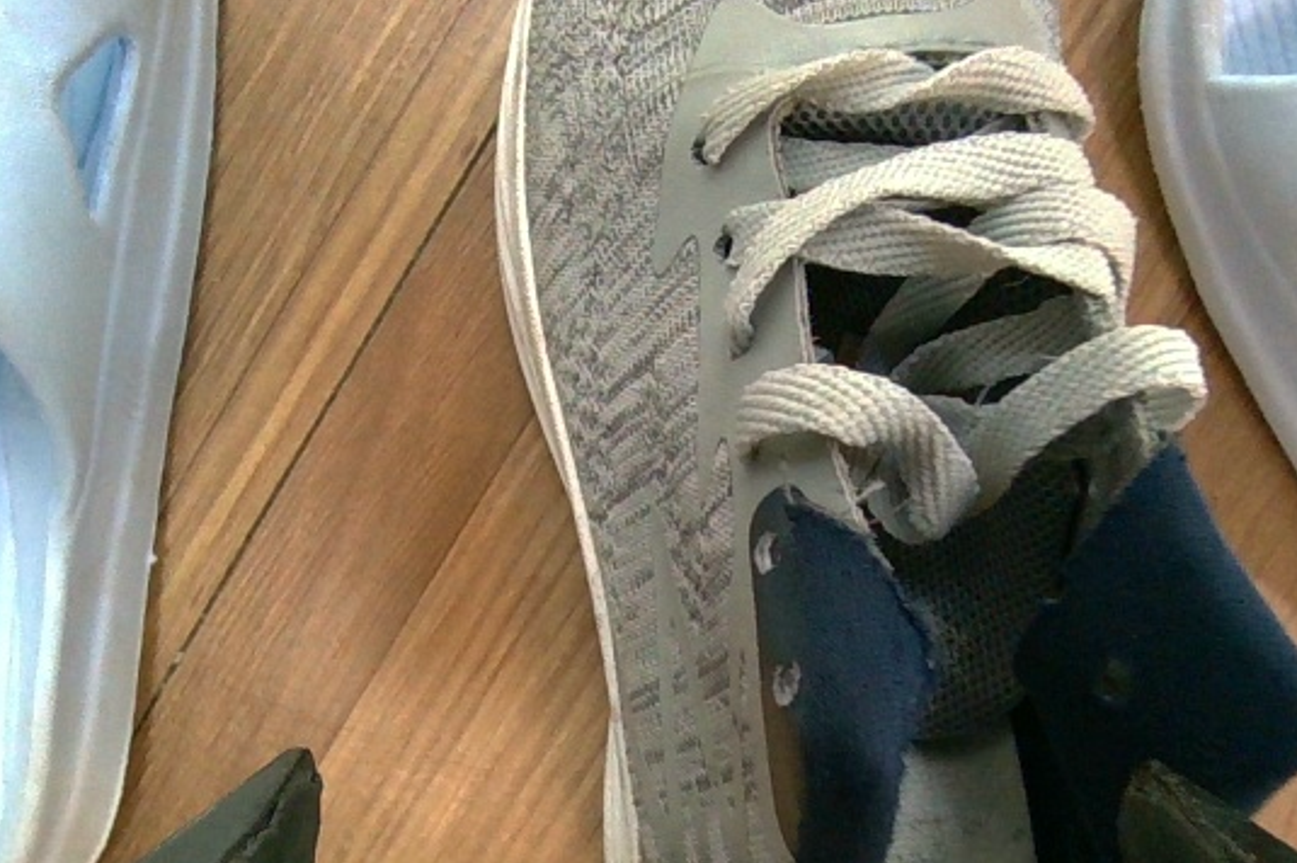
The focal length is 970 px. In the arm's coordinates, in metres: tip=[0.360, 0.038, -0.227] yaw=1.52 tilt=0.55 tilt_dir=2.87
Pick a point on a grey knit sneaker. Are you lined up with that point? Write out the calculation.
Grey knit sneaker: pixel (818, 255)
Where the gripper would land: (677, 745)
Offset right in the image ≈ 0.012 m
Offset up in the image ≈ 0.059 m
Image right, in the arm's axes = (cos(yaw), sin(yaw)) = (cos(1.52), sin(1.52)) = (0.051, 0.999)
Image up, in the arm's axes = (-sin(yaw), cos(yaw)) = (-0.999, 0.051)
Move = offset right * image right + offset up * image up = 0.012 * (0.051, 0.999) + 0.059 * (-0.999, 0.051) = (-0.058, 0.015) m
Goal = tip + move = (0.360, 0.038) + (-0.058, 0.015) = (0.302, 0.053) m
Distance to move = sqrt((-0.058)^2 + 0.015^2) = 0.060 m
Lined up (within 0.02 m)? 0.060 >= 0.02, so no
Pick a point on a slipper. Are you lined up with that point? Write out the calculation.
Slipper: pixel (37, 103)
Where the gripper would land: (677, 745)
Offset right in the image ≈ -0.096 m
Offset up in the image ≈ 0.093 m
Image right, in the arm's axes = (cos(yaw), sin(yaw)) = (cos(1.52), sin(1.52)) = (0.051, 0.999)
Image up, in the arm's axes = (-sin(yaw), cos(yaw)) = (-0.999, 0.051)
Move = offset right * image right + offset up * image up = -0.096 * (0.051, 0.999) + 0.093 * (-0.999, 0.051) = (-0.098, -0.091) m
Goal = tip + move = (0.360, 0.038) + (-0.098, -0.091) = (0.262, -0.053) m
Distance to move = sqrt((-0.098)^2 + (-0.091)^2) = 0.134 m
Lined up (within 0.02 m)? 0.134 >= 0.02, so no
